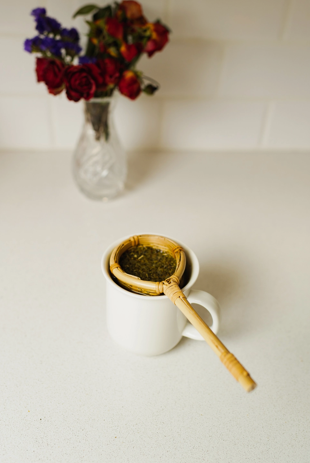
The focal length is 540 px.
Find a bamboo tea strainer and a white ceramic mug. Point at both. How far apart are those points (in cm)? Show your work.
Bamboo tea strainer: pixel (175, 297), depth ≈ 44.6 cm
White ceramic mug: pixel (153, 312), depth ≈ 47.2 cm
Gap across the image ≈ 2.4 cm
Depth gap = 47.2 − 44.6 = 2.6 cm
Total distance = √(gap across the image² + depth gap²) = √(2.4² + 2.6²) = 3.5 cm
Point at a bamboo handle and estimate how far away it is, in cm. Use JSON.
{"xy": [210, 336], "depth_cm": 41.0}
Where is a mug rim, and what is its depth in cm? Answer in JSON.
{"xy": [141, 296], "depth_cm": 46.6}
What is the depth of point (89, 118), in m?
0.714
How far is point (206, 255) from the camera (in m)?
0.650
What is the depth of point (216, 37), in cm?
81.6
